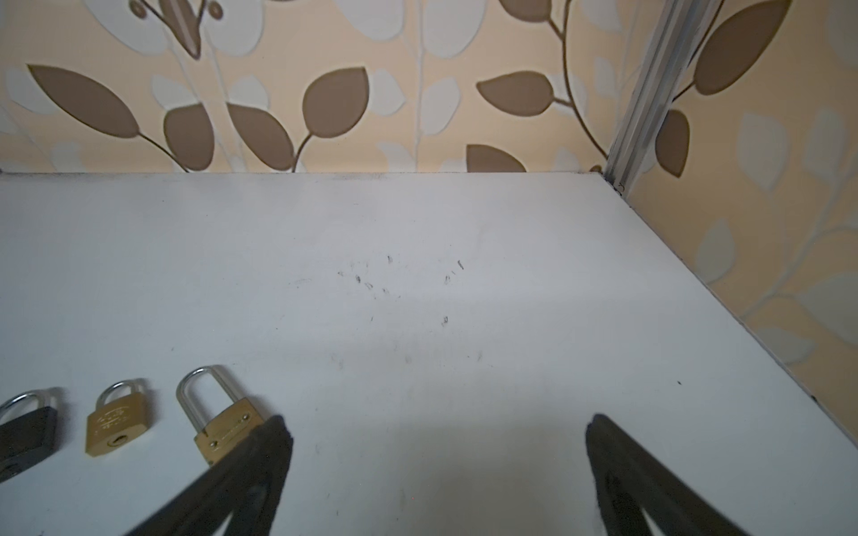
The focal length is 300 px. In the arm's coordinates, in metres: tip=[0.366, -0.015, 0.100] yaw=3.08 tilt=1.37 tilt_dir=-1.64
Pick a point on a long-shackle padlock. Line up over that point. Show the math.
Long-shackle padlock: pixel (222, 426)
Going straight down, the gripper lands at: (431, 521)
Gap right in the picture ≈ -0.121 m
Gap up in the picture ≈ 0.039 m
Picture right, in the arm's axes = (cos(yaw), sin(yaw)) = (cos(3.08), sin(3.08)) = (-0.998, 0.062)
Picture up, in the arm's axes = (-sin(yaw), cos(yaw)) = (-0.062, -0.998)
Move = gap right · picture right + gap up · picture up = -0.121 · (-0.998, 0.062) + 0.039 · (-0.062, -0.998) = (0.118, -0.046) m
New position = tip + move = (0.366, -0.015) + (0.118, -0.046) = (0.484, -0.061) m
Length of the move = √(0.118² + (-0.046)²) = 0.127 m
Lined up to begin with (within 0.02 m)? 0.127 ≥ 0.02, so no
